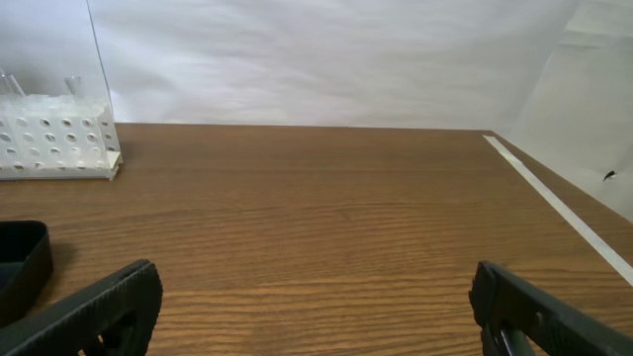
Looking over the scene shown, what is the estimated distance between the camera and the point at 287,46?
557mm

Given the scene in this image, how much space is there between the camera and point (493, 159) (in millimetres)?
609

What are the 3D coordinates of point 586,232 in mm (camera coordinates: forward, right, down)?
(441, 372, 71)

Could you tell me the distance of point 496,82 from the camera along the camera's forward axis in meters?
0.67

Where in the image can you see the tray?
[25, 261]

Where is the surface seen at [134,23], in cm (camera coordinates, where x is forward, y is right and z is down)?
(49.6, -28.0, -24.4)

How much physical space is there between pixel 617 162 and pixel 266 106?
2.075 feet

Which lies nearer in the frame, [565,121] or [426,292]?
[426,292]

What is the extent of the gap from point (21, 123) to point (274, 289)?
349mm

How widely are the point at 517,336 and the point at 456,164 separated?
0.54 m

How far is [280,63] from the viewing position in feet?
1.87

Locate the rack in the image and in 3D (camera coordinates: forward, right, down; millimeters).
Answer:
[54, 143], at (389, -315, -45)

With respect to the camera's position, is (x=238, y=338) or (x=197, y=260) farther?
(x=197, y=260)

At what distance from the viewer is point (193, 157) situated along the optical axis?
499mm

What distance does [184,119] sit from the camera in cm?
58.9

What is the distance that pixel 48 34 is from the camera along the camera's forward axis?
48.4 cm

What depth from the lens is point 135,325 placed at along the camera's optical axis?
0.290 feet

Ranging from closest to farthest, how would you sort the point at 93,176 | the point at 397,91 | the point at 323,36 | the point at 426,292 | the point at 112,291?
the point at 112,291 → the point at 426,292 → the point at 93,176 → the point at 323,36 → the point at 397,91

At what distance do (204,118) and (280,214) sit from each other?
0.963 feet
